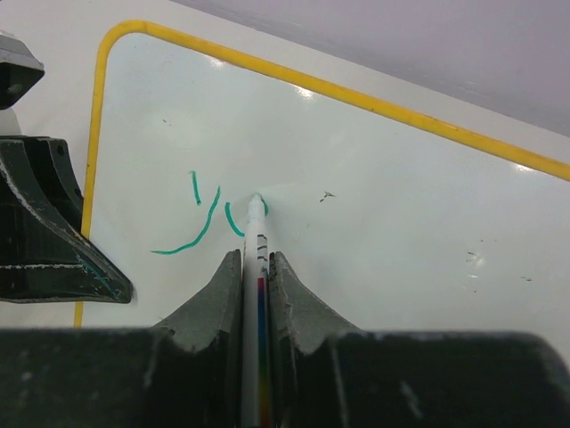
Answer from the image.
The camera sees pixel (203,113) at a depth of 19 cm.
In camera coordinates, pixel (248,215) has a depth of 18 cm.
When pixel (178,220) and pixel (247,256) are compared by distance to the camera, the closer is pixel (247,256).
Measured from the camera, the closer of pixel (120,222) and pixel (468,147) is pixel (468,147).
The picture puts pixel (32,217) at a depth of 22 cm.
